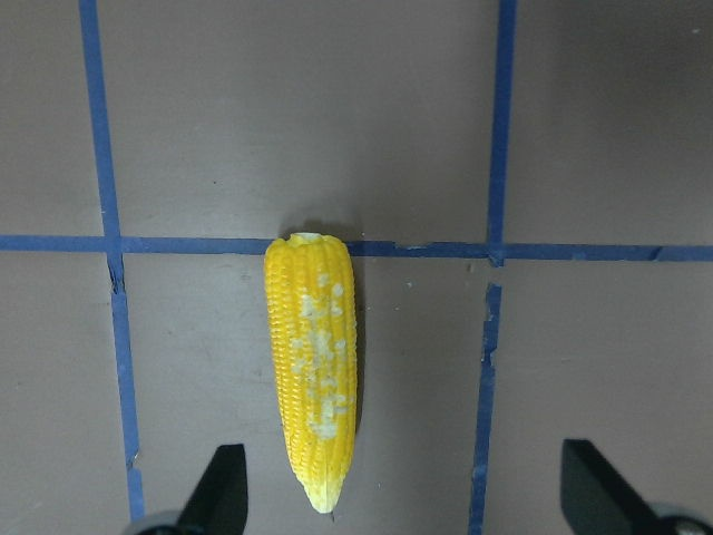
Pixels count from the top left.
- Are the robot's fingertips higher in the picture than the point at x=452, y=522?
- yes
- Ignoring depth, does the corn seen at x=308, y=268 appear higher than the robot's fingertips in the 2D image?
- yes
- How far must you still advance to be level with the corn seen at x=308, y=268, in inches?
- approximately 5.1 inches
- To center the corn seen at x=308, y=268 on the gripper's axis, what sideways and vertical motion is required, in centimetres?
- left 4.2 centimetres, up 4.4 centimetres
